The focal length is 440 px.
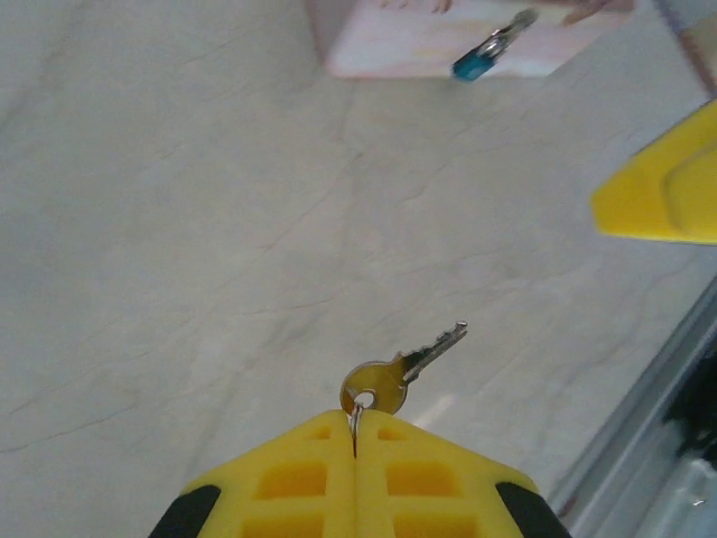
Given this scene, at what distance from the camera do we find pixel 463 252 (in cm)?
33.1

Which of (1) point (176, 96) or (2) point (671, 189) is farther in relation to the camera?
(1) point (176, 96)

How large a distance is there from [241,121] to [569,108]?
31.7cm

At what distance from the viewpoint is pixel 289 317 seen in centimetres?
26.8

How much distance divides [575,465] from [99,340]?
13.29 inches

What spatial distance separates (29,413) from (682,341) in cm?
51.3

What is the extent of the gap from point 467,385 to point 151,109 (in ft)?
0.89

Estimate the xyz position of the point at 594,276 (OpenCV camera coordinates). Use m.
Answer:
(0.213, 0.005, 0.383)

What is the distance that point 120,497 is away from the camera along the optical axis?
216 millimetres

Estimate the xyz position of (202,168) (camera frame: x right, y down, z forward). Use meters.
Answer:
(-0.091, -0.062, 0.266)

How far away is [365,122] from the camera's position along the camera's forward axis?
320 millimetres

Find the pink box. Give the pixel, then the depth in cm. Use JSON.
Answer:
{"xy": [392, 38], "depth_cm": 28.5}

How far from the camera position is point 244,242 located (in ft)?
0.88

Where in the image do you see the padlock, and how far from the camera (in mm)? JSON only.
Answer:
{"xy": [483, 56], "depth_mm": 326}

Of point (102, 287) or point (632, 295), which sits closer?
point (102, 287)

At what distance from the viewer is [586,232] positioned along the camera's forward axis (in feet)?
1.28

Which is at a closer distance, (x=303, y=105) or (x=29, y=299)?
(x=29, y=299)

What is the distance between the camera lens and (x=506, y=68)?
0.37 metres

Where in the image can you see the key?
(406, 361)

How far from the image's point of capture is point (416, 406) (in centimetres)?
28.9
